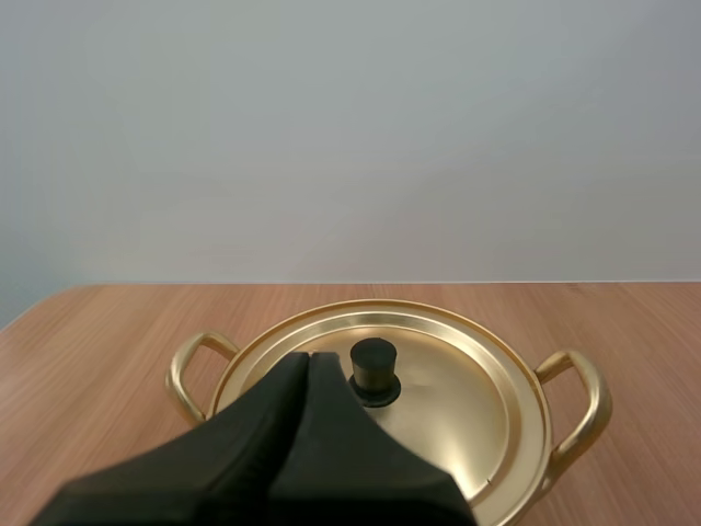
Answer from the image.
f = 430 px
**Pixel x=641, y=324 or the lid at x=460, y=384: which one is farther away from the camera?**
Probably pixel x=641, y=324.

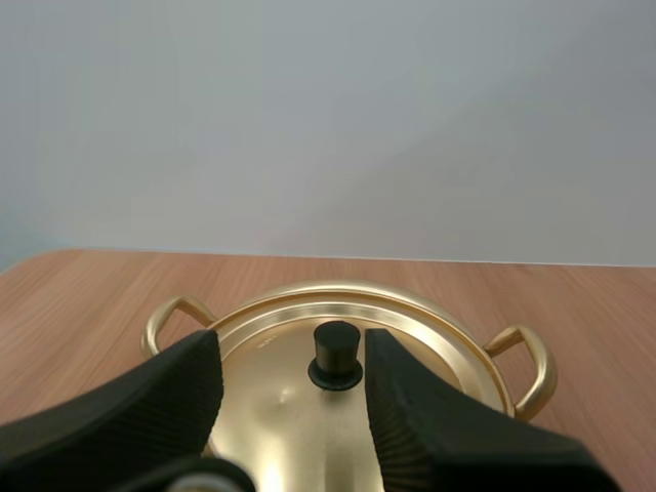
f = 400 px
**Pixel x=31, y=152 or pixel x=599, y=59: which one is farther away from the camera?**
Probably pixel x=31, y=152.

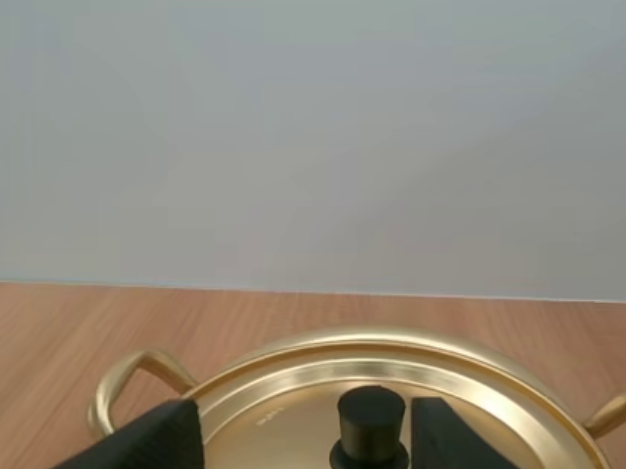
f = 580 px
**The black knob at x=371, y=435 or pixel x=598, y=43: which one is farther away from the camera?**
Probably pixel x=598, y=43.

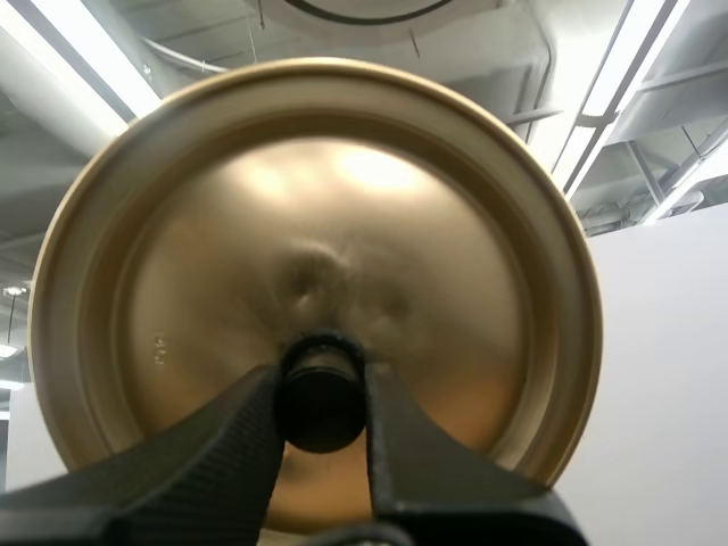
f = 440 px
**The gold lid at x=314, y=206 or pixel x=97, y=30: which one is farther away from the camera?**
Probably pixel x=97, y=30.

